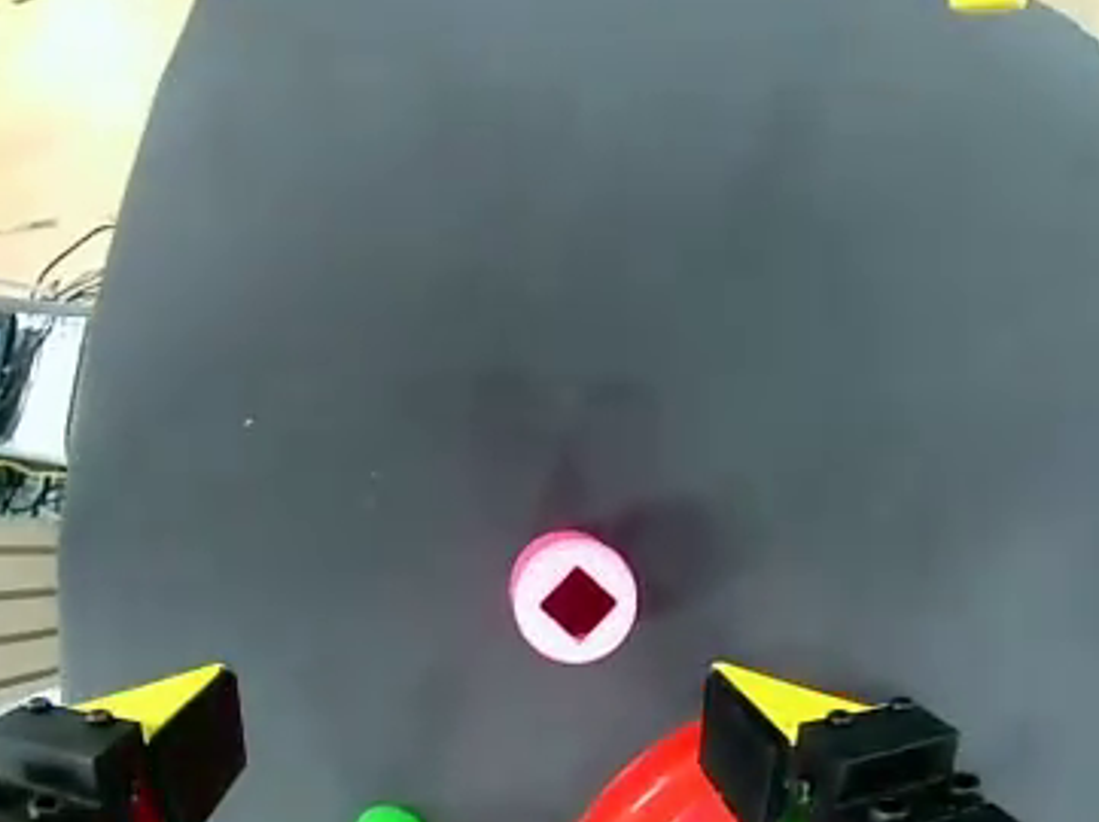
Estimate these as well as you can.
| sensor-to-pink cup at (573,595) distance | 18 centimeters |
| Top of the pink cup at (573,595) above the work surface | 5 centimeters |
